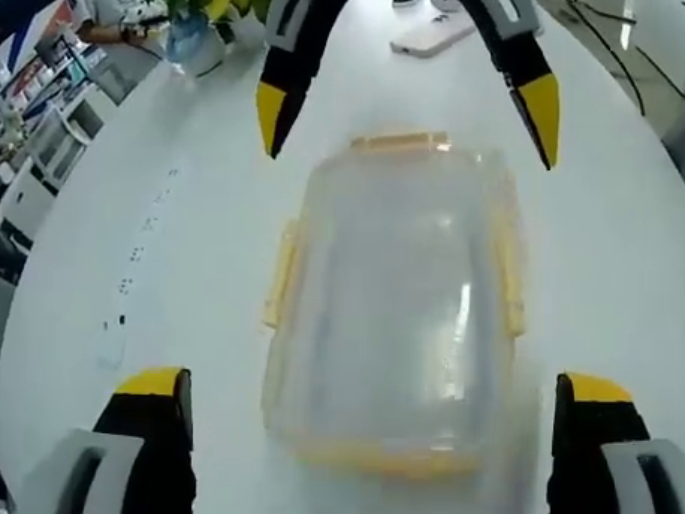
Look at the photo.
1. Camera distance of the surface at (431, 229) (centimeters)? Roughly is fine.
23 centimeters.
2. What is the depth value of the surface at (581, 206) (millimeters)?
198 millimeters.
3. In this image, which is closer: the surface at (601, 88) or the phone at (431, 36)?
The surface at (601, 88).
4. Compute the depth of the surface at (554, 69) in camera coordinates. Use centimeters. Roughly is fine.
29 centimeters.
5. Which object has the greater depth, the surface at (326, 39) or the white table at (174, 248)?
The white table at (174, 248).
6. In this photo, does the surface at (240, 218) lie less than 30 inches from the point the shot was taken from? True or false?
True.
